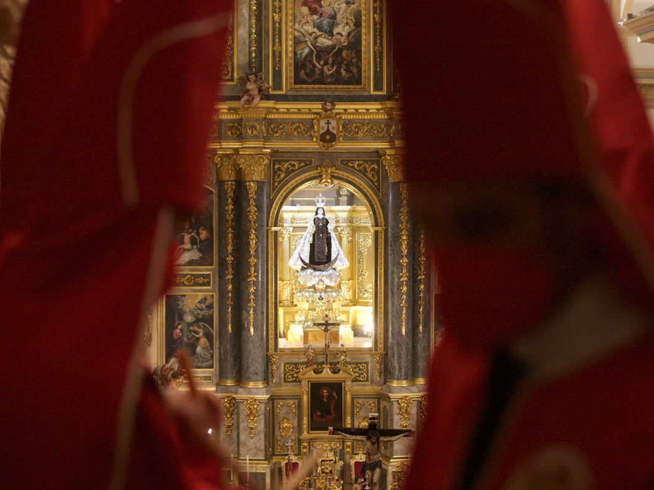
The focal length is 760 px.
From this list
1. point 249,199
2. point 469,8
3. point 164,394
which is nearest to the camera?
point 469,8

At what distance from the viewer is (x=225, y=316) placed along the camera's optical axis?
12206 mm

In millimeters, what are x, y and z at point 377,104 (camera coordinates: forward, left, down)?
(12260, -823, -2275)

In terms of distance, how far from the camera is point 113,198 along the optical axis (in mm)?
728

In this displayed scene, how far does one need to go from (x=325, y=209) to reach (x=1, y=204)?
1317 centimetres

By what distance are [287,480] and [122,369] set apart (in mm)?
10784

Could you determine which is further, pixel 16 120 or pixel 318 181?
pixel 318 181

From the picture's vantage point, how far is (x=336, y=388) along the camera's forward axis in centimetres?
1256

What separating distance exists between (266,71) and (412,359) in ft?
17.2

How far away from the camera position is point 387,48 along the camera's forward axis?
12.4 meters

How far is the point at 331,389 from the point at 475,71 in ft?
39.9

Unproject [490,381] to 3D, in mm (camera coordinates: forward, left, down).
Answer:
(708, -153, 127)

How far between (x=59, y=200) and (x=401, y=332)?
1174cm

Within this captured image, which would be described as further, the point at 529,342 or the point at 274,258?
the point at 274,258

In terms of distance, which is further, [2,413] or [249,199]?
[249,199]

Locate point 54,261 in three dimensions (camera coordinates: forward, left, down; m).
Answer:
(0.73, 0.26, 0.02)

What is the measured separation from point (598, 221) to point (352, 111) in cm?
1190

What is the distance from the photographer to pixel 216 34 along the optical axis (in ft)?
2.53

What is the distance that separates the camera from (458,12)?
0.66 m

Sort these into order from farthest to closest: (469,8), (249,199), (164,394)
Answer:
(249,199), (164,394), (469,8)

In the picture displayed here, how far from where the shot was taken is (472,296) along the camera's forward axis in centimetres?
68

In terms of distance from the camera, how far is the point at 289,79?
40.4 feet

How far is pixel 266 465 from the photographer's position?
40.3ft
